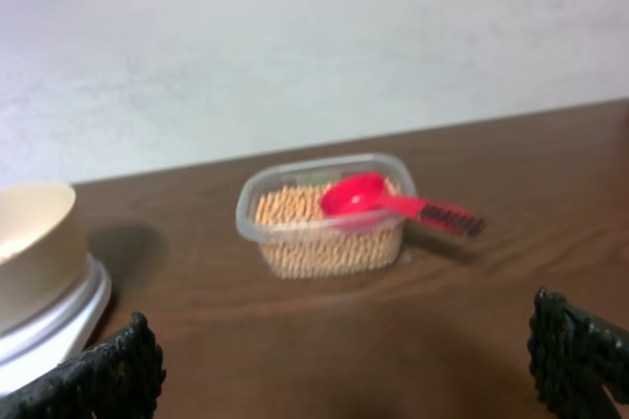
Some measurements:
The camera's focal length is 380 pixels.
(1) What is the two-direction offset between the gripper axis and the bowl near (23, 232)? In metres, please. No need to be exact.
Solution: left by 0.31 m / down by 0.11 m
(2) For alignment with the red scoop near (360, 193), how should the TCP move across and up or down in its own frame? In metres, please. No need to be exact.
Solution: right by 0.02 m / down by 0.06 m
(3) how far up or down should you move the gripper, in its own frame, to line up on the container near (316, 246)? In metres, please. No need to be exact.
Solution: down by 0.09 m
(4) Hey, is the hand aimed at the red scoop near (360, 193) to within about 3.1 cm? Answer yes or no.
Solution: no
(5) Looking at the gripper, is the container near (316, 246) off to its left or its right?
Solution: left
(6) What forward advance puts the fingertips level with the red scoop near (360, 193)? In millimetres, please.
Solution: about 239 mm
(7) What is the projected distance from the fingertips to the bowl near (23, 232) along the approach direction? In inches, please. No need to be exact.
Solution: about 10 in
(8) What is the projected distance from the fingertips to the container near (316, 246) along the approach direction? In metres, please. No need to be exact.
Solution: about 0.21 m
